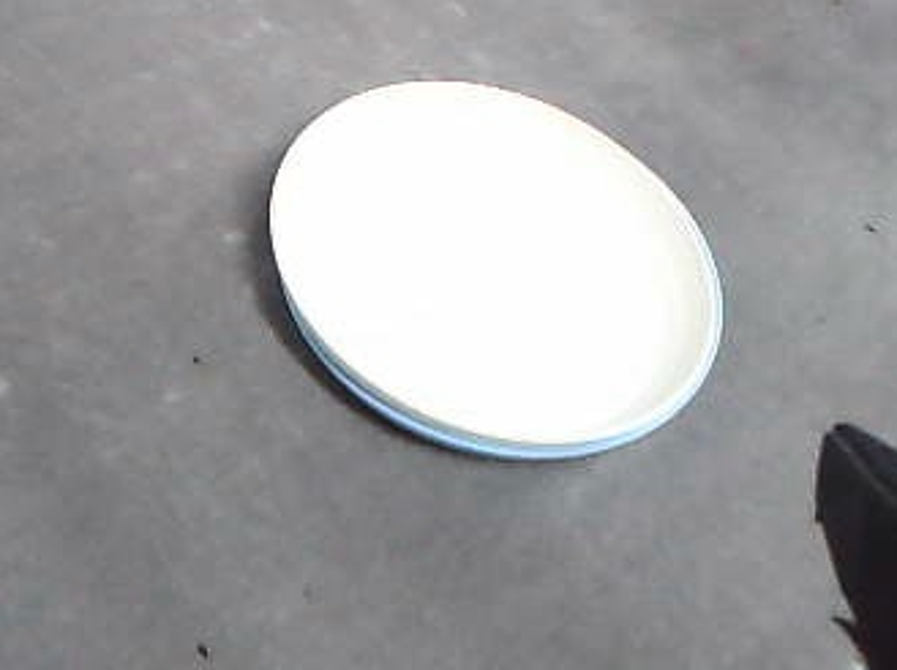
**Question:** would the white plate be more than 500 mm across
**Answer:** No

